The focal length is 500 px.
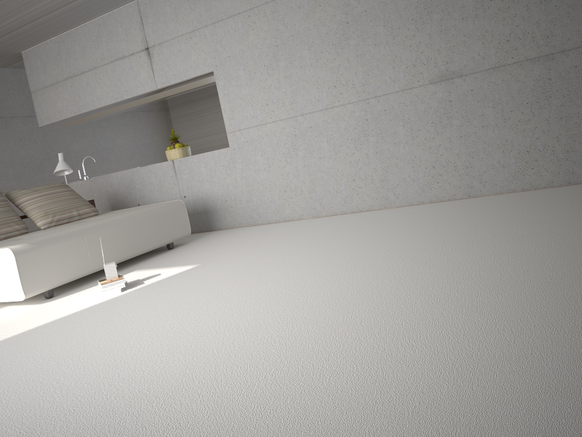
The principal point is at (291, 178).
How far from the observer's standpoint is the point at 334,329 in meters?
2.26

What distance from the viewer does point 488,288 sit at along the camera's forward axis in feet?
7.81

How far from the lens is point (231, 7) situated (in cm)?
591

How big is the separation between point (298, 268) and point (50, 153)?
23.0 ft

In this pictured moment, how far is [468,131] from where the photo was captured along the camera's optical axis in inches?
192

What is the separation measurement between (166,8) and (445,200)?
163 inches

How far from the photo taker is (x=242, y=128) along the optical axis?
20.0 ft

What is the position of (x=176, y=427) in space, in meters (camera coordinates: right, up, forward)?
(-0.39, -0.84, 1.69)

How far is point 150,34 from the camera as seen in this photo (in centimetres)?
653

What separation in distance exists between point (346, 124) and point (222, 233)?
2.02m

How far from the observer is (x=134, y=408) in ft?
6.21

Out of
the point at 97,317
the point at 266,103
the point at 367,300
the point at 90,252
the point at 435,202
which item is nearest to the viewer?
the point at 367,300

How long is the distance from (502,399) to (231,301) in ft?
6.20

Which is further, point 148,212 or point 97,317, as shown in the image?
point 148,212

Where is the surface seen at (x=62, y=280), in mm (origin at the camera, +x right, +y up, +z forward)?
(-1981, -884, 4361)

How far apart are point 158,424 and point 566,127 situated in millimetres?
4223

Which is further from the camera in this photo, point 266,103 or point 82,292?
point 266,103

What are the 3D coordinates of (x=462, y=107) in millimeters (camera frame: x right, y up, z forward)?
(1664, 688, 4877)

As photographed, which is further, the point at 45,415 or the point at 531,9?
the point at 531,9

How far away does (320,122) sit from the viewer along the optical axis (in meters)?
5.60

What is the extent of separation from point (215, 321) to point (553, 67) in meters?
3.70

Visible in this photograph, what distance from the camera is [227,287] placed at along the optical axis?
136 inches

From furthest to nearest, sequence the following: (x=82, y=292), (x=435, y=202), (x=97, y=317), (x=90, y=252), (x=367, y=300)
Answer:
(x=435, y=202) > (x=90, y=252) > (x=82, y=292) > (x=97, y=317) > (x=367, y=300)
